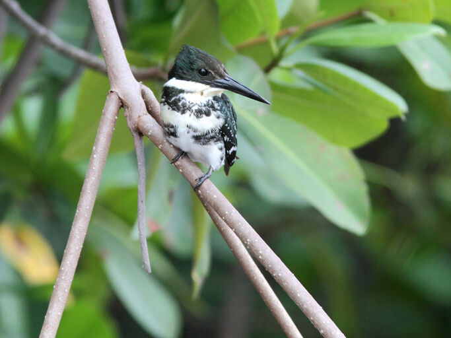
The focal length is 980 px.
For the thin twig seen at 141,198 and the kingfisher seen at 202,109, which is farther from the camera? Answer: My answer is the kingfisher.
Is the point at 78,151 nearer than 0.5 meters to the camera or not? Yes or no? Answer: no
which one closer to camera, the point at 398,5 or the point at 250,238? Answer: I'd say the point at 250,238.
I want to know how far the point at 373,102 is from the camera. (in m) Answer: That's 0.816 meters.
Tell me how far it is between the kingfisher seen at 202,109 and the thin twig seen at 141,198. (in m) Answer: They're about 0.149 meters apart.
